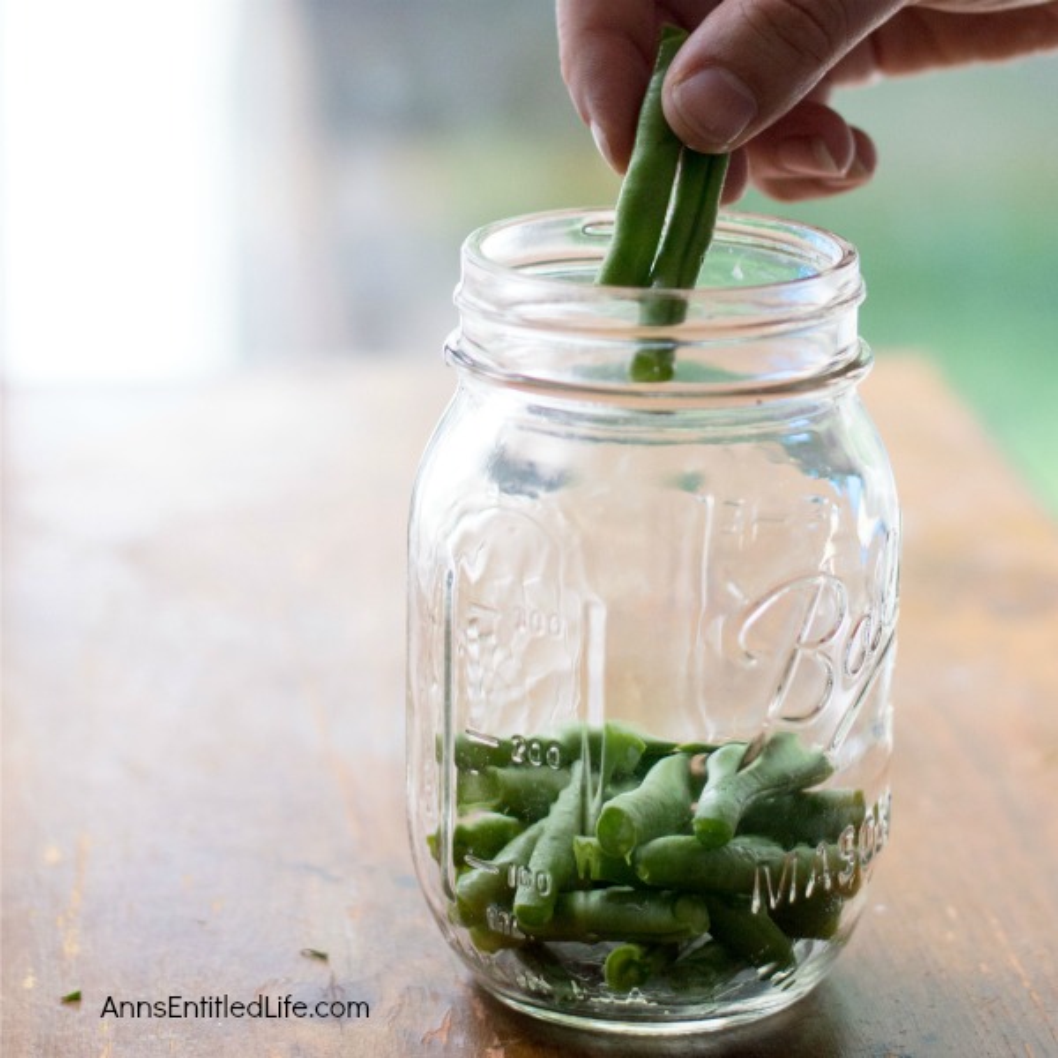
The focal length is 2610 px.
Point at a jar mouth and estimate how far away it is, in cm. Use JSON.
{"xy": [716, 335], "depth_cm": 41.4}
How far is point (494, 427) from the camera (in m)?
0.444
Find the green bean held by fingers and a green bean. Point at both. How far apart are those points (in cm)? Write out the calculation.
Green bean held by fingers: at (663, 219), depth ≈ 43.1 cm
Green bean: at (646, 182), depth ≈ 43.2 cm
Gap across the image ≈ 0.7 cm
Depth gap = 43.2 − 43.1 = 0.1 cm
Distance = √(gap across the image² + depth gap²) = √(0.7² + 0.1²) = 0.7 cm
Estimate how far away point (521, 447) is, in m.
0.439
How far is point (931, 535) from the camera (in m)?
0.638
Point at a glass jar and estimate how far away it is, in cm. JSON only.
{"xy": [655, 628], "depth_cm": 43.8}
